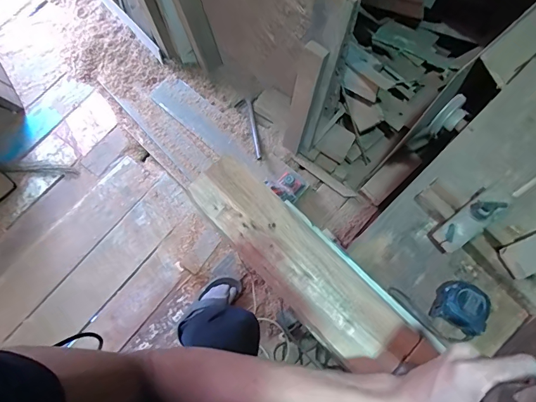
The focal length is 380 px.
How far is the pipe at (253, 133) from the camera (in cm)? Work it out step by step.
Edges: (248, 98), (260, 160)
True size ≈ 24.5 cm
Apparent size = √((260 - 248)² + (160 - 98)²) = 63 px
Depth = focal length · true size / apparent size = 380 · 24.5 / 63 = 147.8 cm
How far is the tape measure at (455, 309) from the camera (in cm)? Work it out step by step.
Edges: (435, 291), (487, 319)
True size ≈ 8.7 cm
Apparent size = √((487 - 435)² + (319 - 291)²) = 59 px
Depth = focal length · true size / apparent size = 380 · 8.7 / 59 = 56.0 cm
